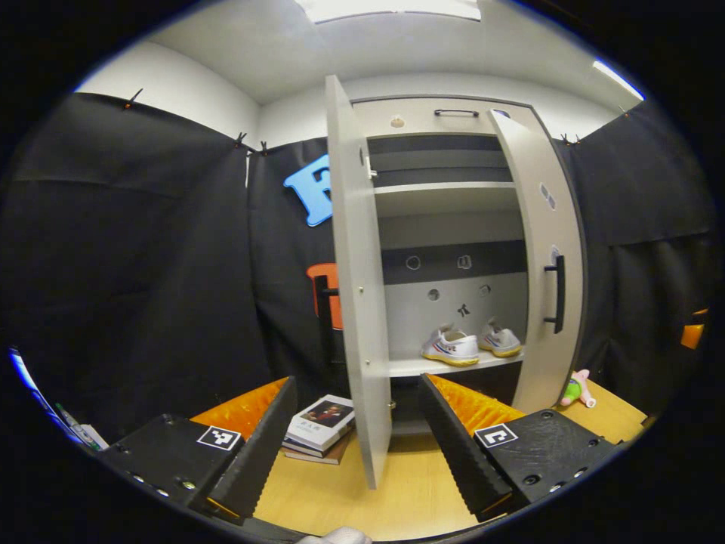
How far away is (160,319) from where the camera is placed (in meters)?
0.541

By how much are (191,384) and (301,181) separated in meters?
1.031

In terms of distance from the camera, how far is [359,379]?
23.3 cm

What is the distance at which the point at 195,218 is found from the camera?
70.0 cm

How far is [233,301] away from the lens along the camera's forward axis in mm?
834

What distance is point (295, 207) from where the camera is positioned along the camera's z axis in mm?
1009

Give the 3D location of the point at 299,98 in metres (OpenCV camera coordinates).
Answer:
(-0.474, -1.483, 1.325)

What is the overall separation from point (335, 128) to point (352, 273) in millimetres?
185

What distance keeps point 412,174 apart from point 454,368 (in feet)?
2.082

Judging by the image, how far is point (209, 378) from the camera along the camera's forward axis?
65.5 cm

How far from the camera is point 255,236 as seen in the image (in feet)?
3.153

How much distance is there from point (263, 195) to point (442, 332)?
0.953 metres

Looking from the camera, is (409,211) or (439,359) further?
(409,211)

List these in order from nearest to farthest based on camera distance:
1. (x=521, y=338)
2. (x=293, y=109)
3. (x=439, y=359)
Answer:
1. (x=439, y=359)
2. (x=521, y=338)
3. (x=293, y=109)

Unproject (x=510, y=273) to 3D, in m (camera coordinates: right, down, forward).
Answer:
(0.482, 0.003, 0.685)

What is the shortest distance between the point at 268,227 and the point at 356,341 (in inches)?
35.04

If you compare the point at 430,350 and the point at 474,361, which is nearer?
the point at 474,361

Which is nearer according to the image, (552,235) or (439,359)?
(552,235)

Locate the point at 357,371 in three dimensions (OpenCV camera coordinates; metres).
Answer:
(-0.005, 0.117, 0.232)

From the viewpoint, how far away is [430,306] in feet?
2.373

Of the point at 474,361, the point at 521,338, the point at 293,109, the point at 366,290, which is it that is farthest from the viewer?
the point at 293,109

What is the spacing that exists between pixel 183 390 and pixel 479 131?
1188 millimetres

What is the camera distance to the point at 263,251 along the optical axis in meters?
0.964
